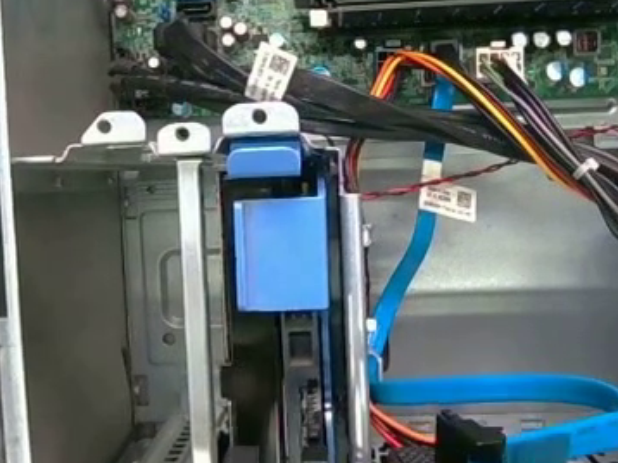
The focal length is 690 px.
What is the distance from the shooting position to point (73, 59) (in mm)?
243

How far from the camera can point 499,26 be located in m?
0.28

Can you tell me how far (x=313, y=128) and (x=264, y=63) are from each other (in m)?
0.03

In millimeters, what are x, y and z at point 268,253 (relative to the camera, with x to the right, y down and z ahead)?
(-10, 5, 160)

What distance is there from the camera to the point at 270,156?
0.505ft

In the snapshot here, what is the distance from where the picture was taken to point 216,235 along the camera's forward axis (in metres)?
0.17

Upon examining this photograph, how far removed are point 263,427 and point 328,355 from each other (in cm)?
2.4

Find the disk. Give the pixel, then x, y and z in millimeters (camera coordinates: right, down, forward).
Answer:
(282, 242), at (-6, 3, 160)

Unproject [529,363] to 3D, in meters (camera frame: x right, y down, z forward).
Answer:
(0.101, 0.061, 0.320)

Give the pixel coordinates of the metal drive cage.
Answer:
(189,310)

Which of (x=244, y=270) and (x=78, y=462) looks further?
(x=78, y=462)

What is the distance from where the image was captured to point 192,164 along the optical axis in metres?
0.16

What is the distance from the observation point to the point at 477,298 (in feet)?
1.05

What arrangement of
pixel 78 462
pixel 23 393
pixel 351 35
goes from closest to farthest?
1. pixel 23 393
2. pixel 78 462
3. pixel 351 35

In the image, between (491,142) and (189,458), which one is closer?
(491,142)

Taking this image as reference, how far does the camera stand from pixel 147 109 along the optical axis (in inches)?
11.47

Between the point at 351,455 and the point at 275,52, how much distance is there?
12.5cm

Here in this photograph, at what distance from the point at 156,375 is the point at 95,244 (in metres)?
0.08

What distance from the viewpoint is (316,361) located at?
6.56 inches

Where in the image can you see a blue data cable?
(511, 389)
